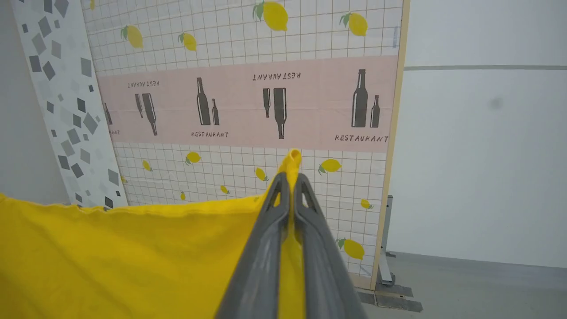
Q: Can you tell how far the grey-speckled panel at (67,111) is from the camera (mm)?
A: About 1083 millimeters from the camera.
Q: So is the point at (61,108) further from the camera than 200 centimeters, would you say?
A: no
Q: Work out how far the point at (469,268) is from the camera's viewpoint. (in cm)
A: Looks like 93.2 centimeters.
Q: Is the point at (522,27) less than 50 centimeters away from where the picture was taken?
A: no
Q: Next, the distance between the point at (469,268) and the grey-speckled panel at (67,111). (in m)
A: ~2.073 meters
